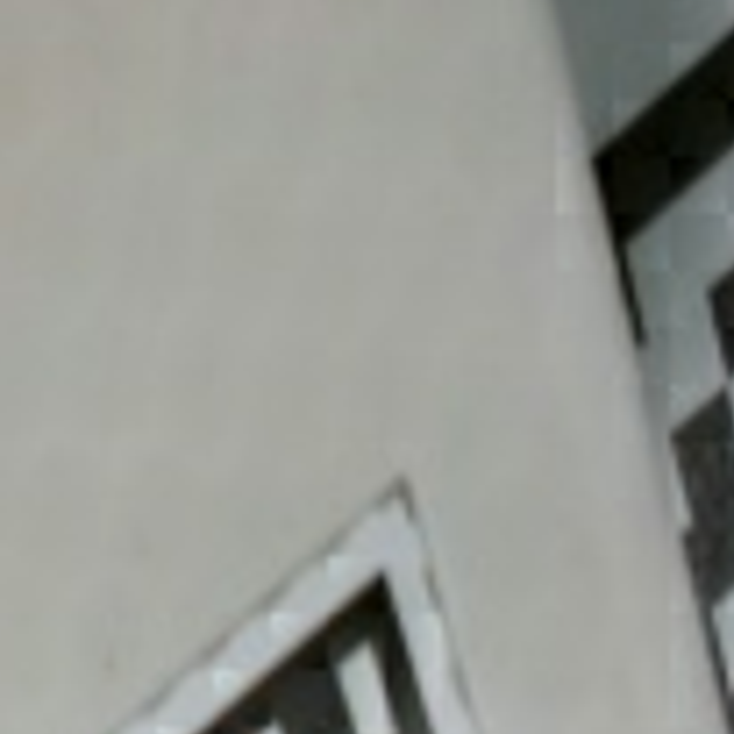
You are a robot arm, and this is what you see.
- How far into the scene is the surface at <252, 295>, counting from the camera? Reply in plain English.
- The surface at <252, 295> lies at roughly 7.6cm from the camera.
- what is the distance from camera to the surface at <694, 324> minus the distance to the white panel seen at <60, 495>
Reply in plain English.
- Relative to the white panel seen at <60, 495>, the surface at <694, 324> is further back by 3.8cm.
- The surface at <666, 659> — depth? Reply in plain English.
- The distance between the lens and the surface at <666, 659> is 8.5cm.
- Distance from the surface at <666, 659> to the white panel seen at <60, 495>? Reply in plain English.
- A string stretched from the white panel seen at <60, 495> to the surface at <666, 659> would measure 4.4cm.
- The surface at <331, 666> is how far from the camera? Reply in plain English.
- Measured from the camera, the surface at <331, 666> is 8.1cm away.
